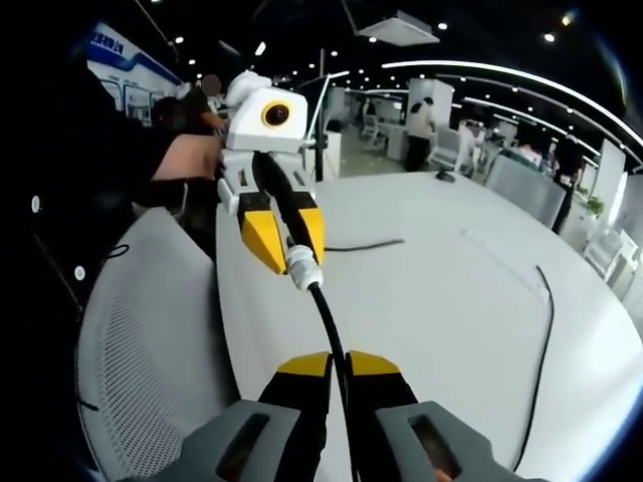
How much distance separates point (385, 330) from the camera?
0.279m

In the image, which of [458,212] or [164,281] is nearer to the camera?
[164,281]

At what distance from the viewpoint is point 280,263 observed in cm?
14.2

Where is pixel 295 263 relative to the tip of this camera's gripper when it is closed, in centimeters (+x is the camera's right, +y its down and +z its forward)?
(-2.6, -5.3, 1.6)

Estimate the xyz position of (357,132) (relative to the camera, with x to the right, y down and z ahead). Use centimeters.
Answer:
(67.8, -289.8, 462.6)

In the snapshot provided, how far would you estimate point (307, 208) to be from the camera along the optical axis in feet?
0.576

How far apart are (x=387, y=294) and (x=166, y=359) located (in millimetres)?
333

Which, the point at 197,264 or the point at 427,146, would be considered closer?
the point at 197,264

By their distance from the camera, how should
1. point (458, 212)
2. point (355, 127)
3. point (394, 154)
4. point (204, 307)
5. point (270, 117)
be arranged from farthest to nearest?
point (355, 127) → point (394, 154) → point (458, 212) → point (204, 307) → point (270, 117)

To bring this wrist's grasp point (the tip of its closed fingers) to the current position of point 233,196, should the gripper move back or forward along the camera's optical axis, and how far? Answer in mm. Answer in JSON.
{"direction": "forward", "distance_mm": 27}

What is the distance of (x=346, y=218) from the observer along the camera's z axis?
1.721ft

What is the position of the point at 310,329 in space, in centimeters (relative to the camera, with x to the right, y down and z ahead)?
(-2.5, 11.0, 28.0)

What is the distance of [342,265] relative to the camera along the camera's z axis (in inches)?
15.27

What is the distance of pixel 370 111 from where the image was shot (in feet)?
14.617

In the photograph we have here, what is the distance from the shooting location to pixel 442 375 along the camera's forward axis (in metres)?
0.216

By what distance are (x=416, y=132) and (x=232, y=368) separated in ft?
12.087

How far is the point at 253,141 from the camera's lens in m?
0.177

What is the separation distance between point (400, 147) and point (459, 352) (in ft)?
13.396

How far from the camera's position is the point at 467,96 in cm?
349.5

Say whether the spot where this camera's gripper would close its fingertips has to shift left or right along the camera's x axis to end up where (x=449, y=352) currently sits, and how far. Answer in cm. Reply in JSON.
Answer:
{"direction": "right", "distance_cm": 16.5}

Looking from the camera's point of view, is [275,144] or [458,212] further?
[458,212]

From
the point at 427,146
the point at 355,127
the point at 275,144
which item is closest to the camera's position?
the point at 275,144

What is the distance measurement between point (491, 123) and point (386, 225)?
484.0 centimetres

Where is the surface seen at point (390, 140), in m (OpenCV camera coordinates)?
(1.194, -2.167, 3.675)

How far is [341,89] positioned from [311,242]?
19.004 feet

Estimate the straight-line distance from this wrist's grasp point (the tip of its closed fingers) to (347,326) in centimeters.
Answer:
16.7

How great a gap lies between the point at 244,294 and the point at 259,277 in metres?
0.044
